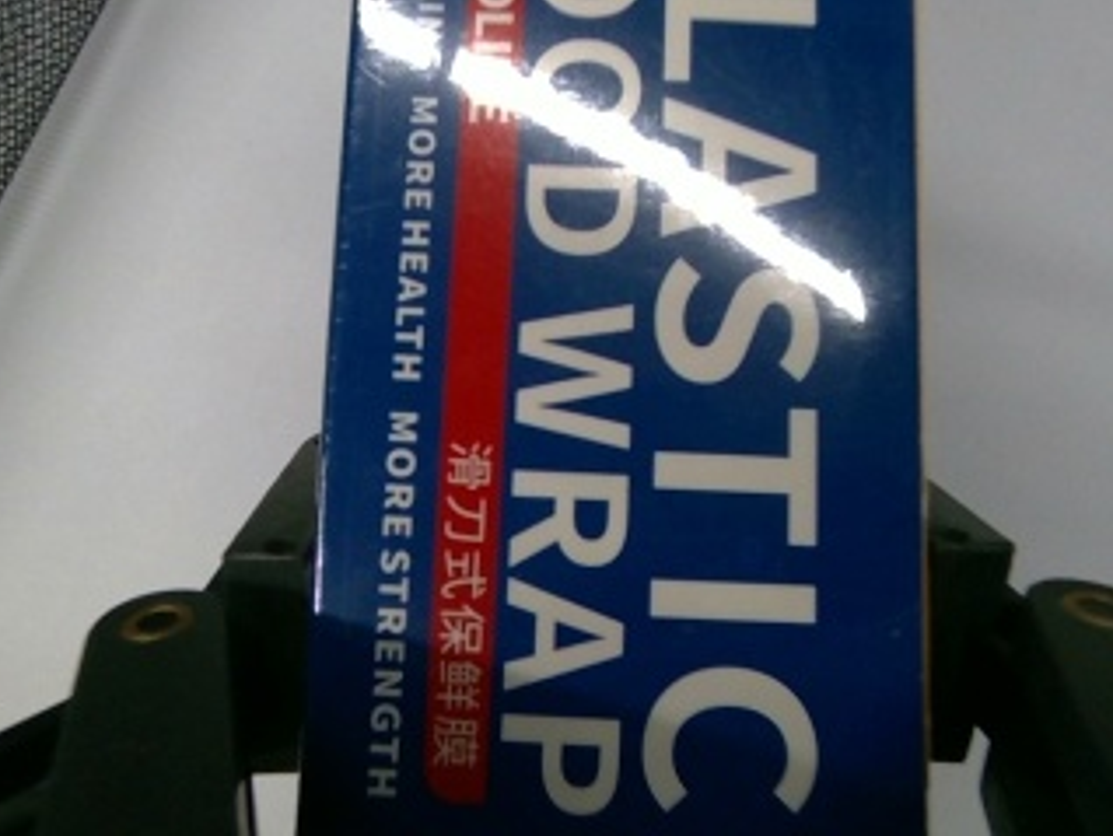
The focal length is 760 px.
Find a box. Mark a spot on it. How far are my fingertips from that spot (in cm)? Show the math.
Where the fingertips would meet: pixel (576, 460), depth ~ 11.2 cm
Box: pixel (617, 631), depth ~ 6.0 cm
Forward = object depth - fingertip depth = 6.0 - 11.2 = -5.2 cm
Right of the fingertips ~ -0.1 cm
Down from the fingertips ~ 1.0 cm
Distance = sqrt(forward**2 + right**2 + down**2) = sqrt((-5.2)**2 + (-0.1)**2 + 1.0**2) = 5.3 cm
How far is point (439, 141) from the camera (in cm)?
6.5
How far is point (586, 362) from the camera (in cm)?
6.2
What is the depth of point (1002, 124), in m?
0.206
